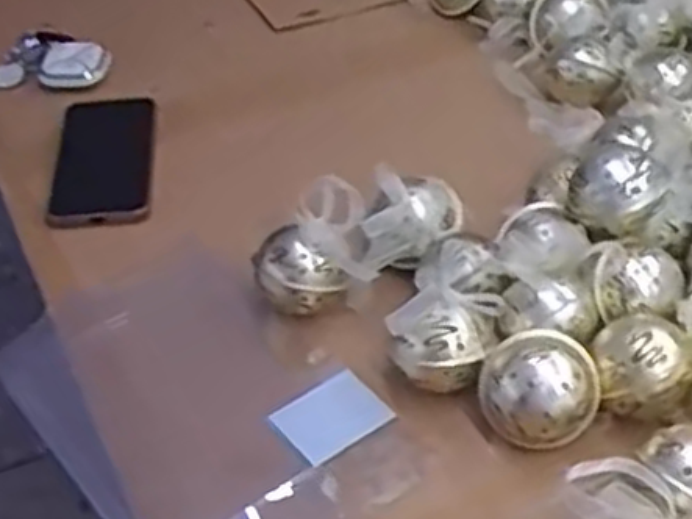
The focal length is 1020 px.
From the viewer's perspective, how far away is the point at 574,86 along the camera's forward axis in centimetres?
78.6

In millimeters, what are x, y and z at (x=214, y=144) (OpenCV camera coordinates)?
(-104, -91, 805)

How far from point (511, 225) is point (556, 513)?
0.616 ft

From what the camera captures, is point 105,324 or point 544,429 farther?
point 105,324

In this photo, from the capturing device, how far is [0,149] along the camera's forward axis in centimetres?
79.8

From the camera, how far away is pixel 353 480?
1.751ft

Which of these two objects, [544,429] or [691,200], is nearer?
[544,429]

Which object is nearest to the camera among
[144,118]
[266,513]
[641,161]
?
[266,513]

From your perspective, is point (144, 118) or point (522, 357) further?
point (144, 118)

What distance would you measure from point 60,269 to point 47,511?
0.868 meters

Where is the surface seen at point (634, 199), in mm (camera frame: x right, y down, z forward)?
(165, -34, 586)

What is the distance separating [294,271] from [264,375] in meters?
0.084

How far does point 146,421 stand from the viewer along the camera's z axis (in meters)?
0.631

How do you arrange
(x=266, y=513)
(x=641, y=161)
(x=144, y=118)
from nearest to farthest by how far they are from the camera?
(x=266, y=513), (x=641, y=161), (x=144, y=118)

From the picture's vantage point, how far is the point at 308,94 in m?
0.808

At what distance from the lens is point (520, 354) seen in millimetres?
536

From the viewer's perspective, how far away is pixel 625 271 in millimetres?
581

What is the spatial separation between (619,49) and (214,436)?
1.391 feet

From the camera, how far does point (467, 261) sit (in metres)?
0.589

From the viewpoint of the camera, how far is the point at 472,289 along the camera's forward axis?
585 mm

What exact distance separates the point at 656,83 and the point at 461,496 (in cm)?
38.4

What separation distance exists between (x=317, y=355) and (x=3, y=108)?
370 mm

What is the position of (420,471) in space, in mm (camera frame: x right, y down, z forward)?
(40, 112, 538)
